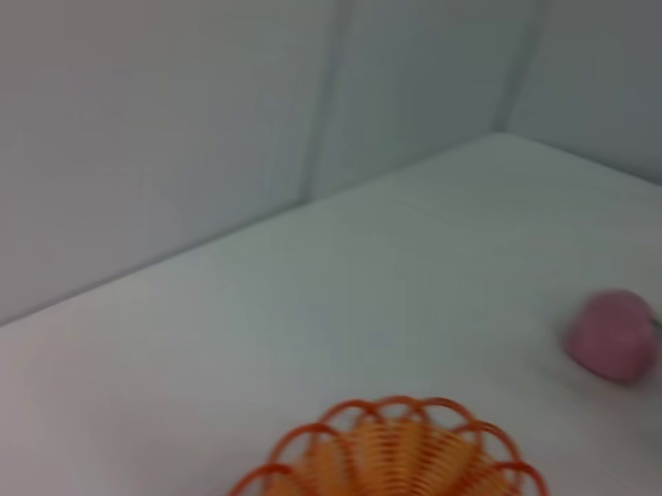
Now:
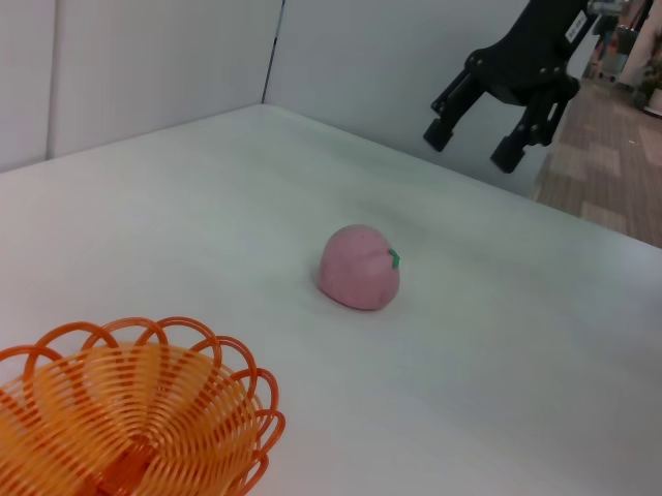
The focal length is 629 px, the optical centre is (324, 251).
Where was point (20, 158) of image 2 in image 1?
[277, 206]
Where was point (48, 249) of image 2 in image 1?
[306, 300]
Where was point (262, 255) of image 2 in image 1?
[501, 310]
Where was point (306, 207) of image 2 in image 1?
[544, 251]
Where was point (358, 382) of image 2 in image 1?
[617, 470]
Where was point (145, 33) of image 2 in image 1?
[386, 80]
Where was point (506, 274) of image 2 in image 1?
out of view
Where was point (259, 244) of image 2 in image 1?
[497, 296]
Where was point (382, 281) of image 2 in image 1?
[642, 355]
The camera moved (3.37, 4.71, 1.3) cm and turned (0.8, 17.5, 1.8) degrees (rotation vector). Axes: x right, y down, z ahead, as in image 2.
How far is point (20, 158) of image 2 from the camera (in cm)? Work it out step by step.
Same point in image 1: (277, 206)
Lens distortion: small
With the camera's turn undone = (277, 206) rotated by (-0.8, -17.5, -1.8) degrees = (72, 217)
Disparity in y = 217 − 158 = 59 px
Pixels from centre = 217 − 251 = -34 px
Depth = (focal length × move down − pixels from centre × move ahead) ÷ disparity = (629 × 4.71 − (-34) × 1.3) ÷ 59 = (2962.59 − (-44.2)) ÷ 59 = 3006.79 ÷ 59 = 51.0 cm
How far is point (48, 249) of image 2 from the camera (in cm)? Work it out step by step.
Same point in image 1: (306, 300)
Lens distortion: small
With the camera's turn undone = (306, 300) rotated by (-0.8, -17.5, -1.8) degrees = (107, 316)
Disparity in y = 316 − 249 = 67 px
Pixels from centre = 316 − 251 = 65 px
Depth = (focal length × move down − pixels from centre × move ahead) ÷ disparity = (629 × 4.71 − 65 × 1.3) ÷ 67 = (2962.59 − 84.5) ÷ 67 = 2878.09 ÷ 67 = 43.0 cm
